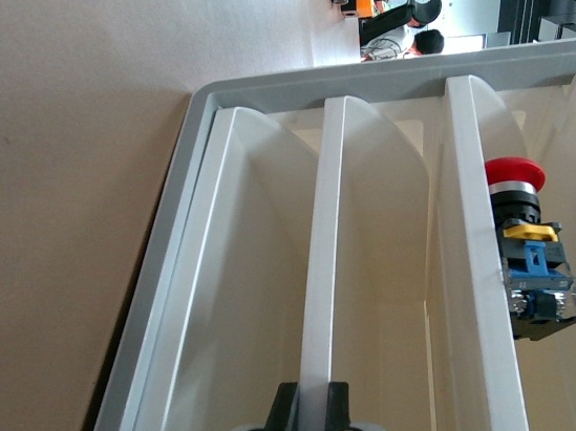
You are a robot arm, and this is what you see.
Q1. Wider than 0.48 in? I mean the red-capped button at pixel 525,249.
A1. Yep.

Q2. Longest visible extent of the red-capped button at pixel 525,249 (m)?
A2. In the real world, the longest dimension of the red-capped button at pixel 525,249 is about 0.080 m.

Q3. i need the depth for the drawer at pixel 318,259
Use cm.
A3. In this image, the depth of the drawer at pixel 318,259 is roughly 17.6 cm.

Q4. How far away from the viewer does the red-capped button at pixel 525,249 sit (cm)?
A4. The red-capped button at pixel 525,249 appears at a camera distance of 16.6 cm.

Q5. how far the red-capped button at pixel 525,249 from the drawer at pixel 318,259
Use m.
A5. The real-world distance between the red-capped button at pixel 525,249 and the drawer at pixel 318,259 is approximately 0.086 m.

